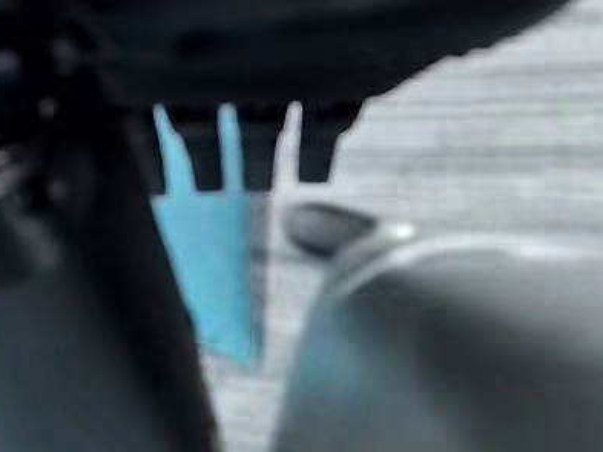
(1) Who's farther from the camera here, the surface at x=580, y=233 or the surface at x=148, y=157?
Solution: The surface at x=580, y=233 is deeper.
(2) Who's farther from the camera here, the surface at x=252, y=350 or the surface at x=22, y=143?
Solution: The surface at x=252, y=350 is deeper.
(3) Who's farther from the camera here, the surface at x=172, y=431 or the surface at x=143, y=89?
Solution: The surface at x=172, y=431 is deeper.
(4) Tell me how far into the scene the surface at x=117, y=267 sits, measured from the camera. Give it in m.
Solution: 0.080 m.
(5) Q: distance between the surface at x=22, y=143 and the surface at x=117, y=267, in m?
Solution: Just about 0.028 m.
